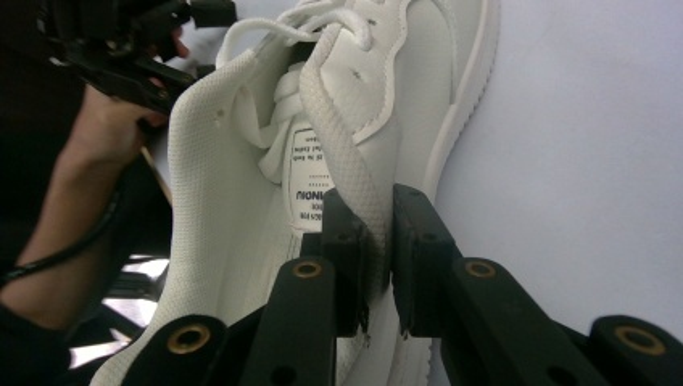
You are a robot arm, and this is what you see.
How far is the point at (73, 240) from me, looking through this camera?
Looks like 14.5 inches.

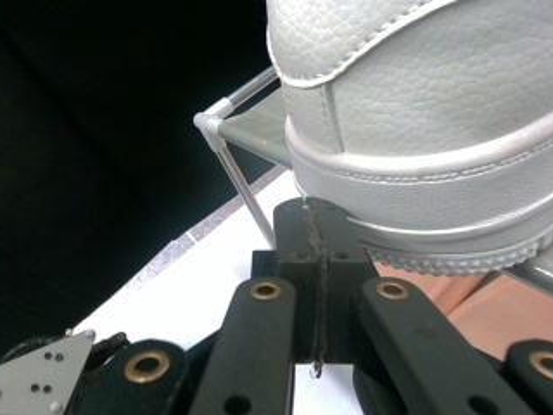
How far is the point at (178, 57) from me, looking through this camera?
Looks like 42.6 inches.

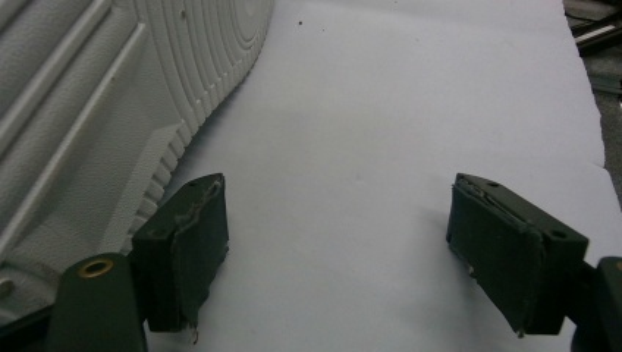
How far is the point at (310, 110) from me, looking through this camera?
Looks like 5.4 inches.

